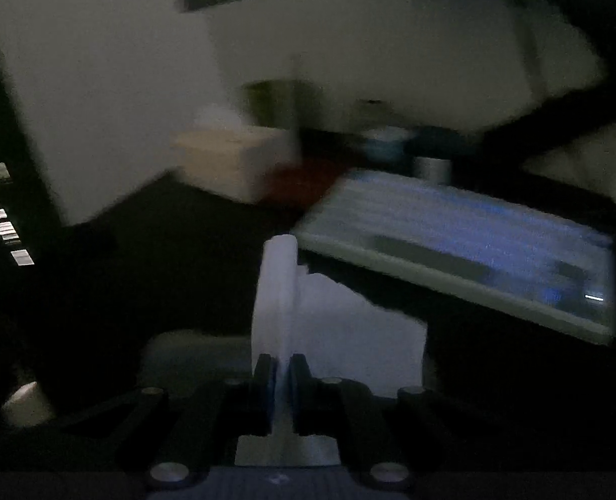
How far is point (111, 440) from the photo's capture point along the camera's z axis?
0.186 feet

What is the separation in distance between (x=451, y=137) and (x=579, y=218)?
0.20 meters

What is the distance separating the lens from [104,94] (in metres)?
0.78

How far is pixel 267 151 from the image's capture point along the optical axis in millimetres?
453

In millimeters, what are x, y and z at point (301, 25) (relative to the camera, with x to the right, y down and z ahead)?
(-4, -375, 551)

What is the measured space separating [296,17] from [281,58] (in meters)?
0.08

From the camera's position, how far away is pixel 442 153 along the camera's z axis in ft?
1.45

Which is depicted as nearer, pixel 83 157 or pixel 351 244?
pixel 351 244

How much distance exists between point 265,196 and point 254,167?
0.04 meters

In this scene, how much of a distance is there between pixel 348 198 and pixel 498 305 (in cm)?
19.2

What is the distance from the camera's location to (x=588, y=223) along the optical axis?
0.37m

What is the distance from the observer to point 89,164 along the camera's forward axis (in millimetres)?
939

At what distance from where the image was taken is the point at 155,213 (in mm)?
479

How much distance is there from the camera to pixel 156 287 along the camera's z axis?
0.36 m

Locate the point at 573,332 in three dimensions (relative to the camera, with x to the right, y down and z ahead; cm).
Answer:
(22.5, 6.5, 25.5)

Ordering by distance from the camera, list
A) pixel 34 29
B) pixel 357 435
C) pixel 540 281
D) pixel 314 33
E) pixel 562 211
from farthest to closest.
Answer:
1. pixel 34 29
2. pixel 314 33
3. pixel 562 211
4. pixel 540 281
5. pixel 357 435

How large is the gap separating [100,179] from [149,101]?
0.33 metres

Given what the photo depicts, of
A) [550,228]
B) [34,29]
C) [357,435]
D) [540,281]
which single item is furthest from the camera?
[34,29]

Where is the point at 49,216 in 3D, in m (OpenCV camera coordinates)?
(-0.870, -0.125, 1.061)

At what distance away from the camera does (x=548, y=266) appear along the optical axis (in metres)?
0.29

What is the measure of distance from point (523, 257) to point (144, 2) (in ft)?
2.66

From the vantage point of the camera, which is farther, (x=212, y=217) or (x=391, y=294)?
(x=212, y=217)
